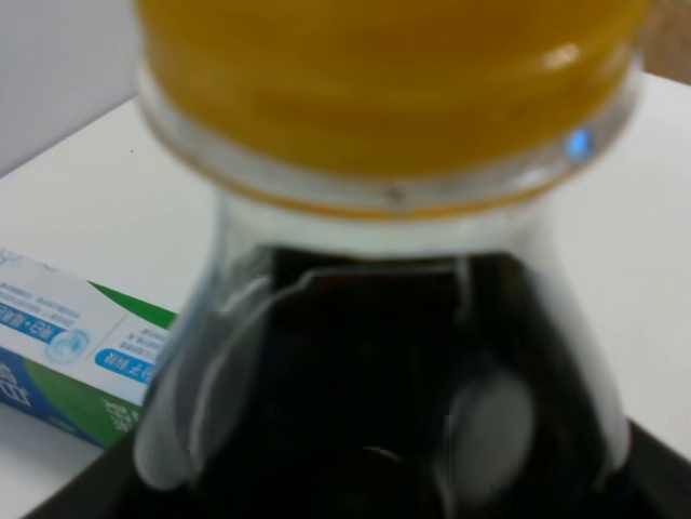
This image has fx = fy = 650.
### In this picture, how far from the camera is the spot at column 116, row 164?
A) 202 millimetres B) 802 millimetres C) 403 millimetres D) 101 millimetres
C

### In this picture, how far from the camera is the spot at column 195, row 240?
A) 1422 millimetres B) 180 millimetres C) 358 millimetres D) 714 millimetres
C

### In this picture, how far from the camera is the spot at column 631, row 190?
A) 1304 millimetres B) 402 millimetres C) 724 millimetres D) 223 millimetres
B

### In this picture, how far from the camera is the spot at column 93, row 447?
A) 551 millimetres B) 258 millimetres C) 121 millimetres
B

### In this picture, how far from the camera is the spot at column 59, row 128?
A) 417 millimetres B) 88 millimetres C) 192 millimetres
A

